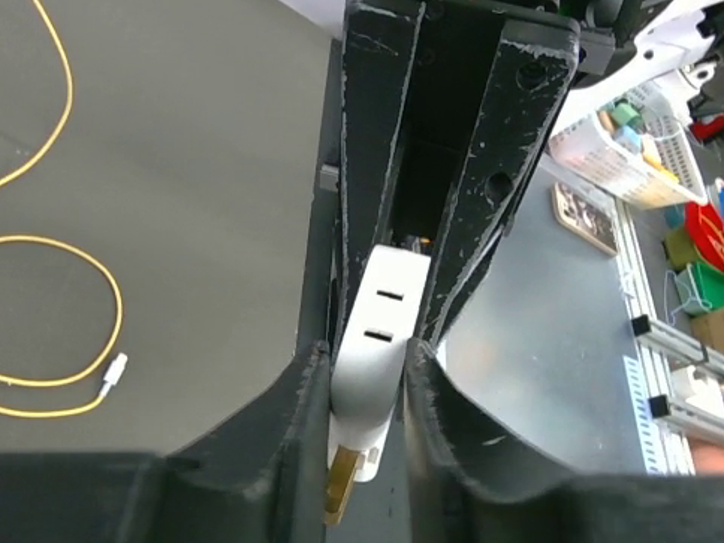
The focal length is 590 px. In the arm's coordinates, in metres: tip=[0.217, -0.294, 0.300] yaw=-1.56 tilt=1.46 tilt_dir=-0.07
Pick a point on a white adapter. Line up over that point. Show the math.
White adapter: pixel (379, 311)
Spot straight below the gripper: (365, 354)
Error right in the picture ≈ -0.001 m
Error up in the picture ≈ 0.010 m
Picture right, in the arm's axes = (cos(yaw), sin(yaw)) = (cos(-1.56), sin(-1.56)) = (0.011, -1.000)
Picture up, in the arm's axes = (-sin(yaw), cos(yaw)) = (1.000, 0.011)
Move = error right × picture right + error up × picture up = -0.001 × (0.011, -1.000) + 0.010 × (1.000, 0.011) = (0.010, 0.001) m
New position = tip + move = (0.217, -0.294) + (0.010, 0.001) = (0.227, -0.293) m
Distance to move = √(0.010² + 0.001²) = 0.010 m
Lined up to begin with (within 0.02 m)? 0.010 < 0.02, so yes
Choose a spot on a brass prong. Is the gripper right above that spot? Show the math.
Brass prong: pixel (343, 485)
Spot straight below the gripper: (365, 354)
Error right in the picture ≈ 0.005 m, ignoring height (the point only appears left of the landing spot because of the viewpoint)
Error up in the picture ≈ -0.028 m
Picture right, in the arm's axes = (cos(yaw), sin(yaw)) = (cos(-1.56), sin(-1.56)) = (0.011, -1.000)
Picture up, in the arm's axes = (-sin(yaw), cos(yaw)) = (1.000, 0.011)
Move = error right × picture right + error up × picture up = 0.005 × (0.011, -1.000) + (-0.028) × (1.000, 0.011) = (-0.028, -0.005) m
New position = tip + move = (0.217, -0.294) + (-0.028, -0.005) = (0.189, -0.299) m
Distance to move = √((-0.028)² + (-0.005)²) = 0.028 m
Lined up (within 0.02 m)? 0.028 ≥ 0.02, so no
